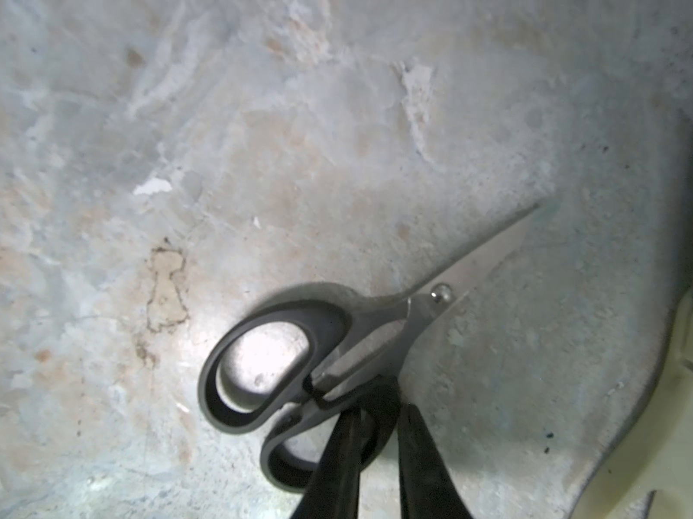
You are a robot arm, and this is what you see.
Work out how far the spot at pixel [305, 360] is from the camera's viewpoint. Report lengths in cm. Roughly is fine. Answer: That's 9 centimetres.
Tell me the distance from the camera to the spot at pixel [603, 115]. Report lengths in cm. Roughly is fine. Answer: Approximately 8 centimetres.
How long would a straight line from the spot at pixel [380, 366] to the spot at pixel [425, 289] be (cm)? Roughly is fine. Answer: Around 3 centimetres.
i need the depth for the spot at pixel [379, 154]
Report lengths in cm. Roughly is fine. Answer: Roughly 8 centimetres from the viewpoint.
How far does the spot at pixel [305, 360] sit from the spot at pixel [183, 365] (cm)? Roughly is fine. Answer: ~4 centimetres
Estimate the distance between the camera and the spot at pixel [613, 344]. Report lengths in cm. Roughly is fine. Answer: 8 centimetres from the camera.
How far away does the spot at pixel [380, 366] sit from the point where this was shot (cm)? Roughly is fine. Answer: It's 9 centimetres away.
